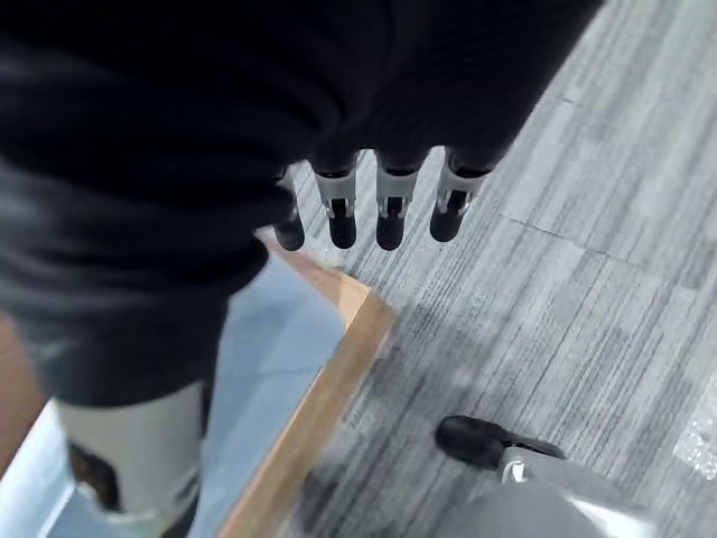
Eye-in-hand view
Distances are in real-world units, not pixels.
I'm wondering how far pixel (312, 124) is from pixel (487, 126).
around 53 millimetres
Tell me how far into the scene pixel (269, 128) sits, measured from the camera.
around 56 millimetres
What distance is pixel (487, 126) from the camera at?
around 91 millimetres
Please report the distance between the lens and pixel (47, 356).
around 72 millimetres
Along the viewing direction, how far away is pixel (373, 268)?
around 680 millimetres
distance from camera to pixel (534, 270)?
around 593 millimetres
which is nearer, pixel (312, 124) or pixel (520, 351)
pixel (312, 124)
